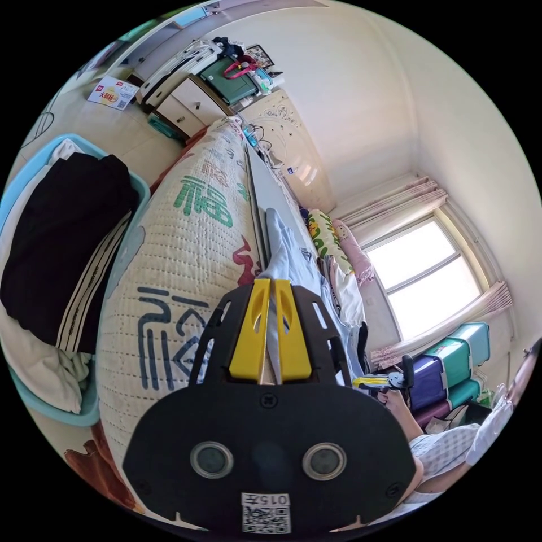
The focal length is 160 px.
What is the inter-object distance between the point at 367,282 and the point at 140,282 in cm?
201.8

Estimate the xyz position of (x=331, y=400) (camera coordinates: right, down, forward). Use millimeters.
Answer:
(21, 44, 44)

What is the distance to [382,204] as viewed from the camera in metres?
1.858

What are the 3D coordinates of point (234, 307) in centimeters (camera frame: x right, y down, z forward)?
(-2.4, 1.9, 9.2)

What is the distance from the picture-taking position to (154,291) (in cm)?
9.8

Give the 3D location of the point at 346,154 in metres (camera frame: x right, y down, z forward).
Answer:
(0.992, -1.661, 1.642)

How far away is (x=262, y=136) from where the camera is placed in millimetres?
1077

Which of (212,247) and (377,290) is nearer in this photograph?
(212,247)

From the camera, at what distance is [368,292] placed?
5.725 ft

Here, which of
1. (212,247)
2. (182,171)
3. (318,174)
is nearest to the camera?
(212,247)

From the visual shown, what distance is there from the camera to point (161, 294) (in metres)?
0.100

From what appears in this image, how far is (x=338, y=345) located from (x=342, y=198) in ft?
9.328

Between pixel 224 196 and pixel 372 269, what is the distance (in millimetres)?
1755

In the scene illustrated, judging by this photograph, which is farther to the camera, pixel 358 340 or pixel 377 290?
pixel 377 290

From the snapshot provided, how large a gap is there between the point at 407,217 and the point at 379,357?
1875mm

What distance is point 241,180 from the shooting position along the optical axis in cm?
38.1

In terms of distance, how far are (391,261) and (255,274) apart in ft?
7.914

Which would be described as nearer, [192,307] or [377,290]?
[192,307]

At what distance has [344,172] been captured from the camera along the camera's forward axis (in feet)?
6.236

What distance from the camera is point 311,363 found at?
6.4cm

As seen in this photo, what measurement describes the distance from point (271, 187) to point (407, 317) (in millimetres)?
2130

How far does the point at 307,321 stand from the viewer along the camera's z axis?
0.275ft

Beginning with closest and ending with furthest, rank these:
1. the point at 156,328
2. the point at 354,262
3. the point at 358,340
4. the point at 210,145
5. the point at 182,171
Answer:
the point at 156,328 → the point at 182,171 → the point at 210,145 → the point at 358,340 → the point at 354,262
